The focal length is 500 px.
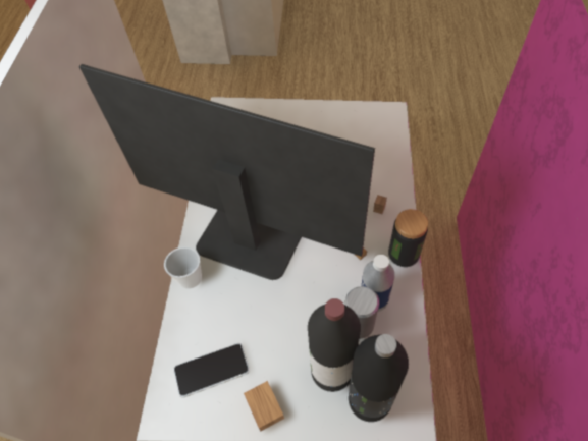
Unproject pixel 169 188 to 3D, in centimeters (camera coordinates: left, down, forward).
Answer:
(27.5, -7.0, 114.8)

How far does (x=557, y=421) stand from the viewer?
0.999 meters

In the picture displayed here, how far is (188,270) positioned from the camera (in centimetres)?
115.3

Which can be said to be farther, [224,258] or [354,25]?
[354,25]

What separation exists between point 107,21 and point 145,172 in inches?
15.21

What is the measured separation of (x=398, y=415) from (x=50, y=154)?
0.832 meters

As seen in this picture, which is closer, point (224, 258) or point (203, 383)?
point (203, 383)

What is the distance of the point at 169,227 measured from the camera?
1.690 m

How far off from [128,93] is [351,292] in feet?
1.789

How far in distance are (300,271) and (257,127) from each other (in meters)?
0.406

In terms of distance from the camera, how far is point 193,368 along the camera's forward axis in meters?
1.023

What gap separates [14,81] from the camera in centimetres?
88.8

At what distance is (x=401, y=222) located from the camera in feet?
3.389

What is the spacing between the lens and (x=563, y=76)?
101.6 cm

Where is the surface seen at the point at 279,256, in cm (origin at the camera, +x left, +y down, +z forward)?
(3.2, 8.2, 115.3)

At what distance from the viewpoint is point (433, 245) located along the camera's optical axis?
1845 millimetres

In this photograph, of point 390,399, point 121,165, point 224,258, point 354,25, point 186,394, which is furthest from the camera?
point 354,25
